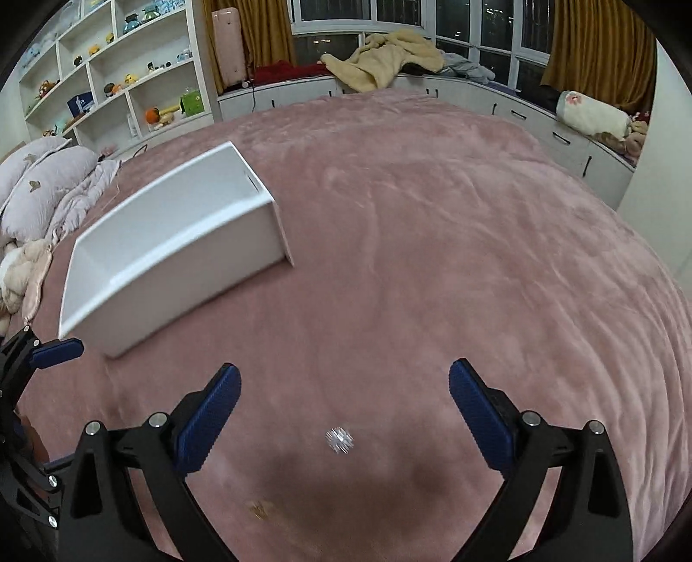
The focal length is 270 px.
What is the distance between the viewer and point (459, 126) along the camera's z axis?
1.576 ft

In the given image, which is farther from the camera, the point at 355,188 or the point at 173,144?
the point at 173,144

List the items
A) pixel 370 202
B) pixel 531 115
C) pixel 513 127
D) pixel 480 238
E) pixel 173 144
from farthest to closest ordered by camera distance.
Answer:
pixel 531 115 → pixel 173 144 → pixel 513 127 → pixel 370 202 → pixel 480 238

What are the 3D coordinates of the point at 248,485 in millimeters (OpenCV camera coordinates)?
(-83, 170, 168)

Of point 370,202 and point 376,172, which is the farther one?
point 376,172

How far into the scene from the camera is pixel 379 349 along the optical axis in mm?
236

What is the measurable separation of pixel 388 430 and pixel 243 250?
0.734 feet

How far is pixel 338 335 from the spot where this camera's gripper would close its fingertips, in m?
0.118

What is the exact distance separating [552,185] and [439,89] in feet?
5.278

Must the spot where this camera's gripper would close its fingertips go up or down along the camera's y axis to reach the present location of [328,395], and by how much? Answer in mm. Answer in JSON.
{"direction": "down", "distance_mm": 57}

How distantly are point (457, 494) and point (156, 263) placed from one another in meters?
0.321

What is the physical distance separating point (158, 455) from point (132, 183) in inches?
38.63

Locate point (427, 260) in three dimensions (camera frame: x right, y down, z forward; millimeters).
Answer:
(94, -31, 295)

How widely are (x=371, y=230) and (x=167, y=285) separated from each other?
0.246 meters

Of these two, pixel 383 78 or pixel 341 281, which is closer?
pixel 341 281

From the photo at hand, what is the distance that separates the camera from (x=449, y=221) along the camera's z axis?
0.334m

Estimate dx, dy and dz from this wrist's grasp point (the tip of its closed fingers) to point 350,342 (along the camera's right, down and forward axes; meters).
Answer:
(0.003, 0.015, 0.113)

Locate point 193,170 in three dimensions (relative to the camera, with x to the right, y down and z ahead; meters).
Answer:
(-0.215, -0.163, 0.301)

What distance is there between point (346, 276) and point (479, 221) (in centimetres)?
21.1

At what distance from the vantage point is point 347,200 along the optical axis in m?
0.356

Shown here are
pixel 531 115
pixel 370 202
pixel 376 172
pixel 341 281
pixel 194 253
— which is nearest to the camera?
pixel 194 253

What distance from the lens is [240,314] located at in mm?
268

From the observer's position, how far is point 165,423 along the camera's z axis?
0.062 meters

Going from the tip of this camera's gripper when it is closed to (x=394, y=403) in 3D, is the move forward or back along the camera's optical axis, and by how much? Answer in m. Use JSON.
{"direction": "forward", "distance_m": 0.078}

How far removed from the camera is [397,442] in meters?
0.186

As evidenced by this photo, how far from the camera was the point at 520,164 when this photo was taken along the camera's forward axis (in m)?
0.449

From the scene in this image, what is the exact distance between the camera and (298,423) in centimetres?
20.1
